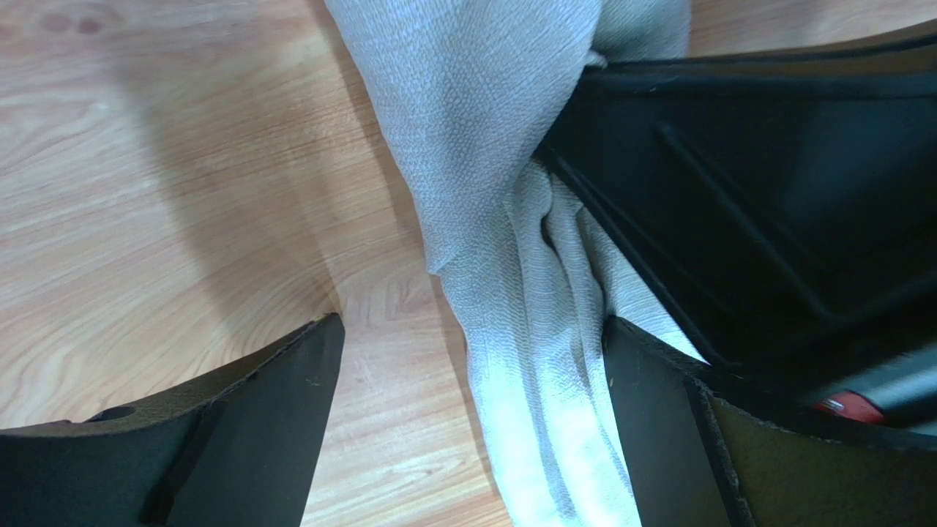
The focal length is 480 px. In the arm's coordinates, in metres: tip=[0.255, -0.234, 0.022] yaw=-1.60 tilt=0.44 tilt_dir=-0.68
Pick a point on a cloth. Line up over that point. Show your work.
Cloth: at (470, 63)
Going straight down, the gripper lands at: (466, 314)
Gap right in the picture ≈ -0.002 m
Gap up in the picture ≈ 0.078 m
Picture right, in the arm's axes = (cos(yaw), sin(yaw)) = (cos(-1.60), sin(-1.60)) = (-0.029, -1.000)
Picture up, in the arm's axes = (-sin(yaw), cos(yaw)) = (1.000, -0.029)
Move = gap right × picture right + gap up × picture up = -0.002 × (-0.029, -1.000) + 0.078 × (1.000, -0.029) = (0.078, 0.000) m
Target = tip + move = (0.255, -0.234) + (0.078, 0.000) = (0.333, -0.234) m
Distance to move = √(0.078² + 0.000²) = 0.078 m
Lined up already (within 0.02 m)? 0.078 ≥ 0.02, so no
